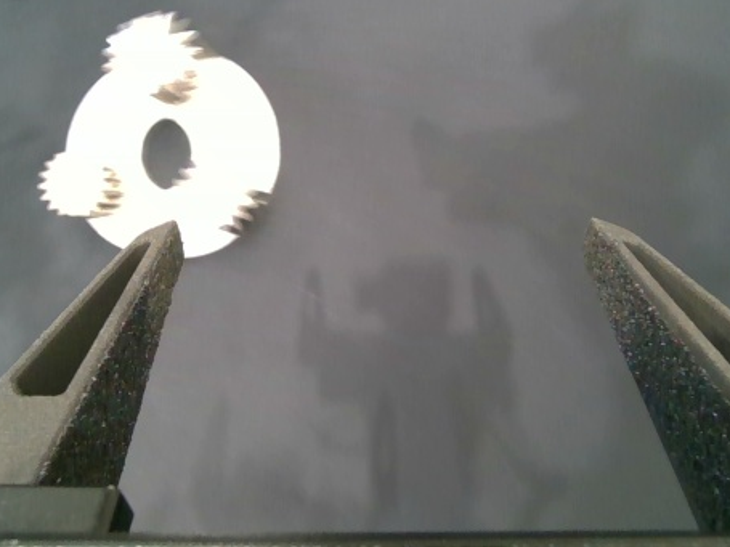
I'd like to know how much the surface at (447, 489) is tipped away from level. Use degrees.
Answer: 0
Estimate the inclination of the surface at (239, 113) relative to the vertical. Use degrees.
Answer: 89
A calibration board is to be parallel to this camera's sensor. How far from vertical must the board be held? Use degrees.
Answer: 84
